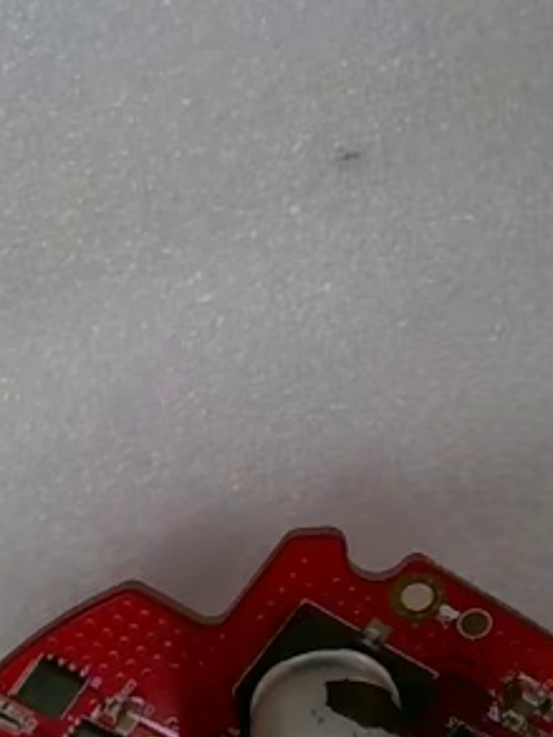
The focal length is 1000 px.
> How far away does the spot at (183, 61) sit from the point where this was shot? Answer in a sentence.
The spot at (183, 61) appears at a camera distance of 10.0 cm.
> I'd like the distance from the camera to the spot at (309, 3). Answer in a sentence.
The camera is separated from the spot at (309, 3) by 9.9 cm.
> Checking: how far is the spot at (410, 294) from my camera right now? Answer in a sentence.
The range from the camera to the spot at (410, 294) is 11.1 cm.
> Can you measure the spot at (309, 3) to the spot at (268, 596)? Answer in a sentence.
In the real scene, the spot at (309, 3) and the spot at (268, 596) are separated by 6.5 cm, point to point.
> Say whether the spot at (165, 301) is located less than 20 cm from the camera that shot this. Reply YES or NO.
YES.
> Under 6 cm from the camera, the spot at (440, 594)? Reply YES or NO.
NO.
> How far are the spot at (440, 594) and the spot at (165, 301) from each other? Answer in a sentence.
The actual distance between the spot at (440, 594) and the spot at (165, 301) is close to 4.6 cm.
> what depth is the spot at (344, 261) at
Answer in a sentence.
The distance between the lens and the spot at (344, 261) is 10.9 cm.
